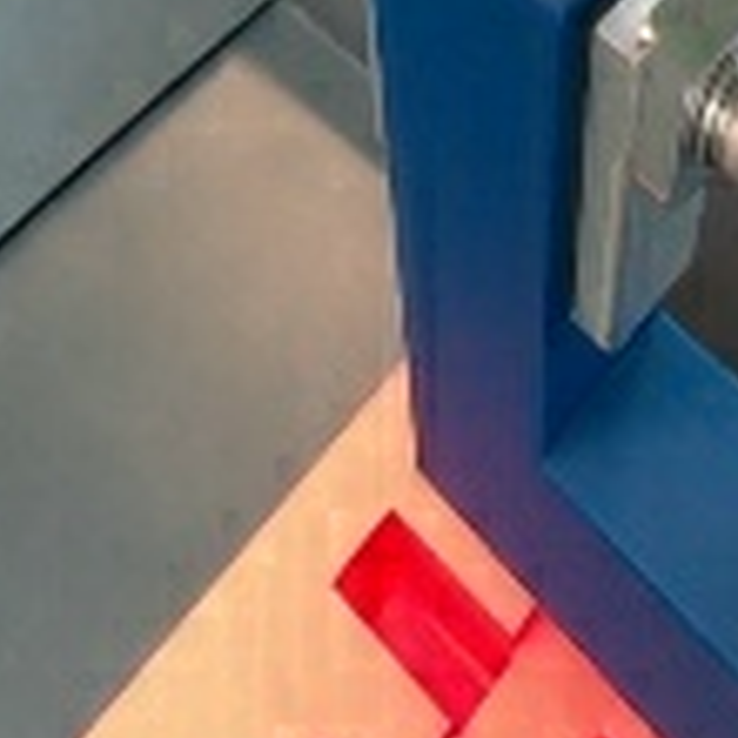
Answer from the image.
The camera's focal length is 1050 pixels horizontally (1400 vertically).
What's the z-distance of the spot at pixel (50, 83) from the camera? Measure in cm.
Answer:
Somewhere near 55.8 centimeters.
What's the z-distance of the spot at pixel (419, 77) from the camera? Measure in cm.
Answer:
Somewhere near 13.0 centimeters.
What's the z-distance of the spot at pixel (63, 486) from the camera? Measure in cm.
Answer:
Somewhere near 48.5 centimeters.
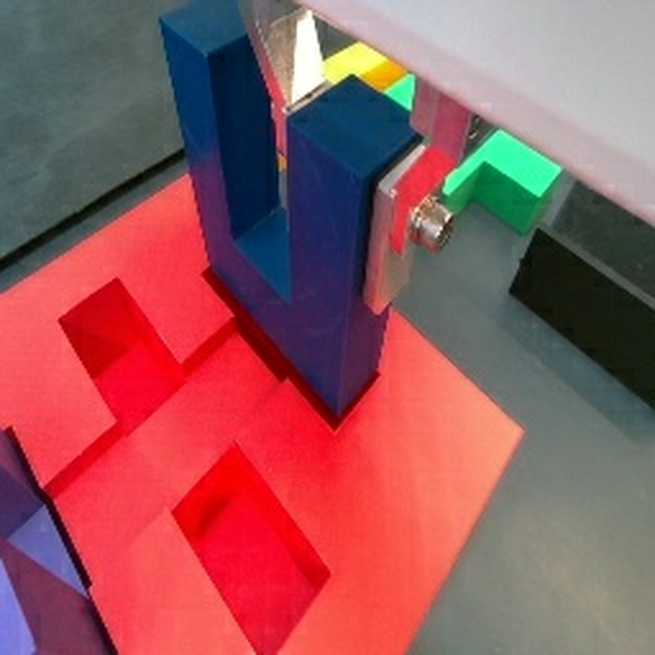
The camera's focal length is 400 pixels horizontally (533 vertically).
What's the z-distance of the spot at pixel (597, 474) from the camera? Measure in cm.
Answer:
Somewhere near 23.5 centimeters.
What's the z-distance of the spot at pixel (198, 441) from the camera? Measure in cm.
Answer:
Somewhere near 18.8 centimeters.
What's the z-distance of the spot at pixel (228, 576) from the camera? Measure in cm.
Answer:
Somewhere near 19.2 centimeters.
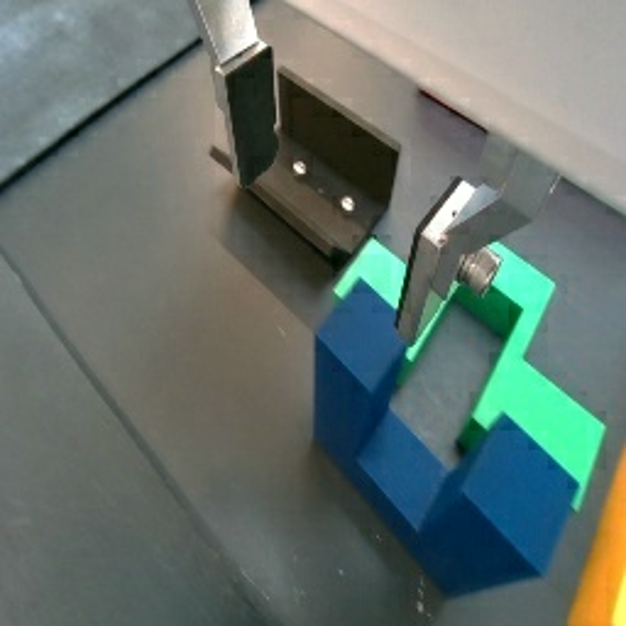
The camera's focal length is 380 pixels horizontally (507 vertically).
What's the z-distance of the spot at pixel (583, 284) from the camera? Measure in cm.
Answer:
Somewhere near 28.7 centimeters.
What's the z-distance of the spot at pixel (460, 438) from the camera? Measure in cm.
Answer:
Somewhere near 23.4 centimeters.
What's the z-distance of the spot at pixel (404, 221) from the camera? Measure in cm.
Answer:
Somewhere near 31.4 centimeters.
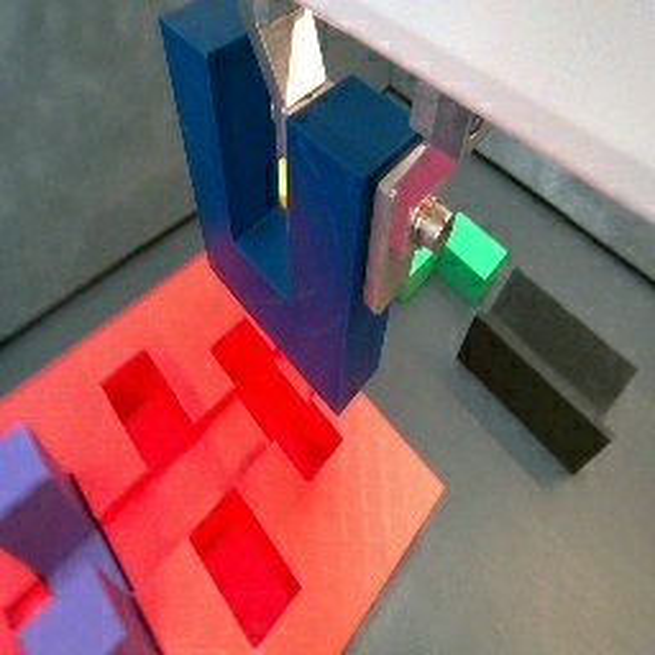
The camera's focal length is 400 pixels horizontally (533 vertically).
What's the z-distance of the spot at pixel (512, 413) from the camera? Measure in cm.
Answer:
Somewhere near 34.8 centimeters.
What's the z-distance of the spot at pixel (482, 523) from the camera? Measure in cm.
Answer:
Somewhere near 30.2 centimeters.
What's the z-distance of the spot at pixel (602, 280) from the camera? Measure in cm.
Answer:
Somewhere near 44.0 centimeters.
